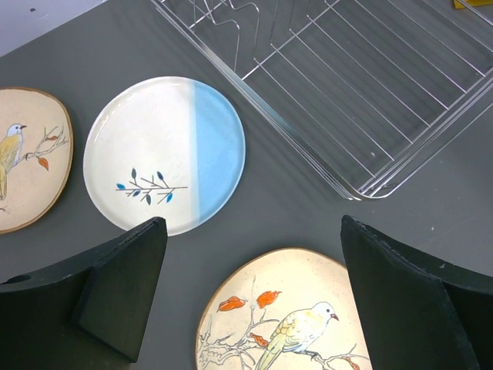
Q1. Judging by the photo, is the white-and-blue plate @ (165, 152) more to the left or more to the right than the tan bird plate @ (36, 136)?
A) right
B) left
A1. A)

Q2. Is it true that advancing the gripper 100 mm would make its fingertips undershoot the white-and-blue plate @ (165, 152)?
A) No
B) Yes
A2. B)

